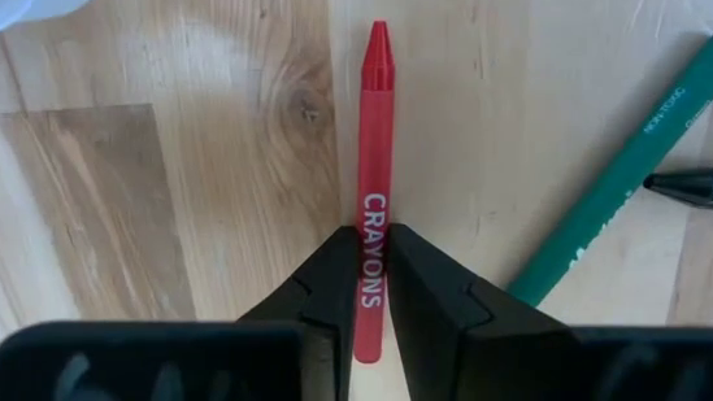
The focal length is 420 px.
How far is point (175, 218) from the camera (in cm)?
10.9
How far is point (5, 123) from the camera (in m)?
0.103
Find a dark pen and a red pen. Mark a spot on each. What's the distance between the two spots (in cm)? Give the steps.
Dark pen: pixel (712, 188), depth ~ 9.3 cm
Red pen: pixel (377, 69), depth ~ 9.1 cm
Offset across the image ~ 8.0 cm
Depth offset = 9.3 - 9.1 = 0.2 cm
Distance = sqrt(offset across the image**2 + depth offset**2) = sqrt(8.0**2 + 0.2**2) = 8.0 cm
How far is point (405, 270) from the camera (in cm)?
8.2
